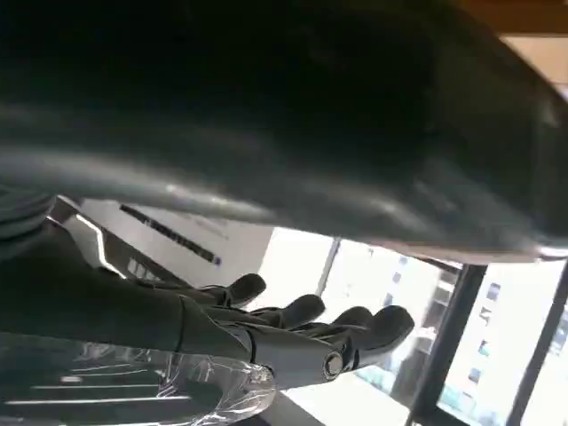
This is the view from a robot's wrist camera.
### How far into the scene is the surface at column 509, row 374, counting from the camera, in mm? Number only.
2812

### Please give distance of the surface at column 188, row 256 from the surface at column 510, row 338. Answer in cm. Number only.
274.0

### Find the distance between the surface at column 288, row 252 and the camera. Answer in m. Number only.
3.251

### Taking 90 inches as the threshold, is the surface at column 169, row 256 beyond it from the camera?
Yes.

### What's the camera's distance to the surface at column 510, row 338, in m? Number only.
2.855

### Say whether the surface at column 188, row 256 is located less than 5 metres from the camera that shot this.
Yes.

